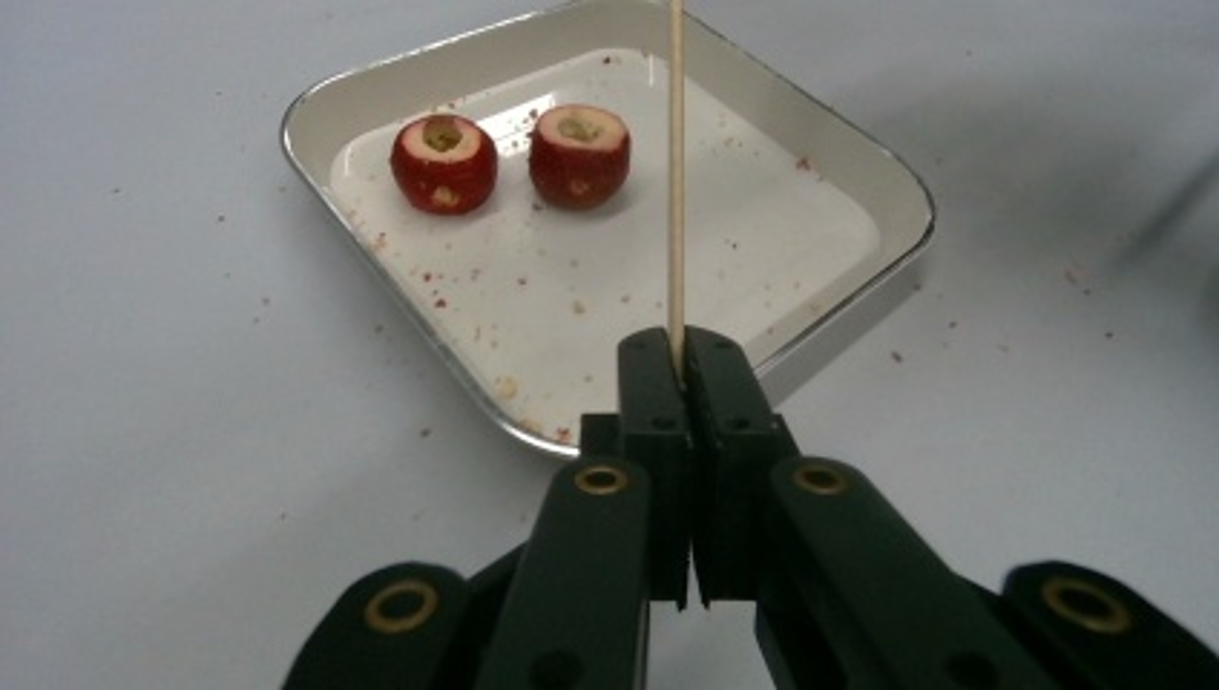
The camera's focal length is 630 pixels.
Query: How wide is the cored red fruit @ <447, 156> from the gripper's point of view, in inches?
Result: Looks like 1.1 in.
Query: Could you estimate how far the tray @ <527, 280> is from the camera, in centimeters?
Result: It's 17.0 cm away.
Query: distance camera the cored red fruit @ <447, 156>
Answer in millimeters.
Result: 169 mm or so.
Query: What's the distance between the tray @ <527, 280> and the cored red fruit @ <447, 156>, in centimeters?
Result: It's about 4.0 cm.
